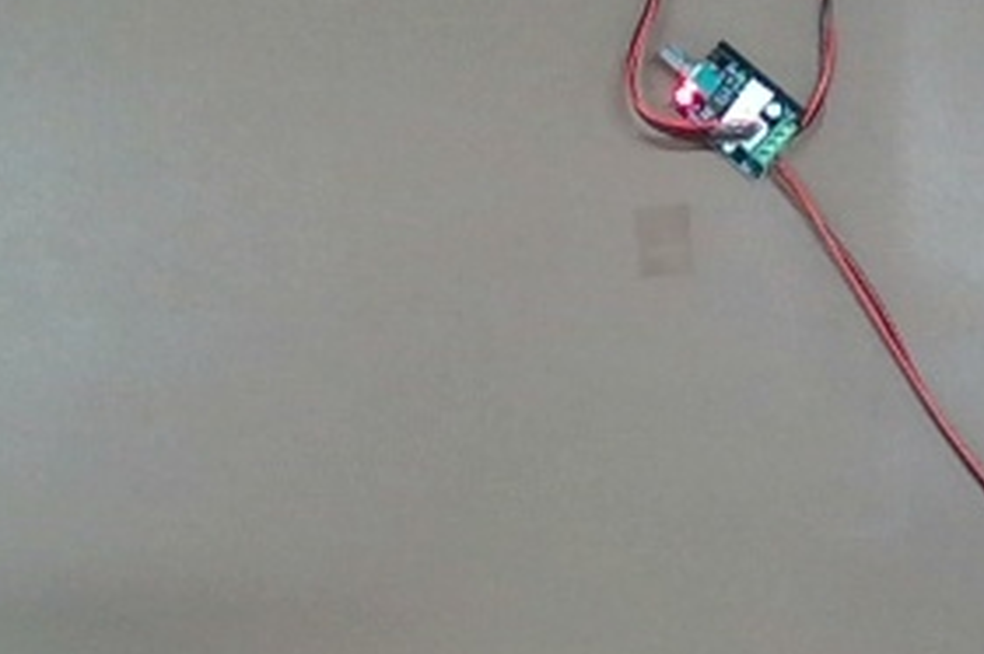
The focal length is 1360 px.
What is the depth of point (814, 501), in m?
0.588
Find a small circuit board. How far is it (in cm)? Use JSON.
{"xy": [723, 89], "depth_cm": 56.2}
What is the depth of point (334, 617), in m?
0.596
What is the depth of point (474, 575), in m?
0.593
